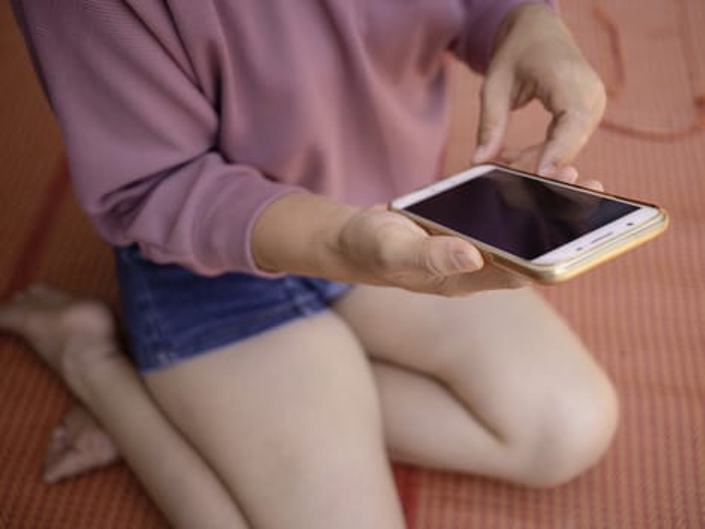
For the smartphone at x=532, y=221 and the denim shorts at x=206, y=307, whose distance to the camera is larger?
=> Of the smartphone at x=532, y=221 and the denim shorts at x=206, y=307, the more remote from the camera is the denim shorts.
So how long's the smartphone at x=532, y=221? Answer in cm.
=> The overall length of the smartphone at x=532, y=221 works out to 15.7 centimeters.
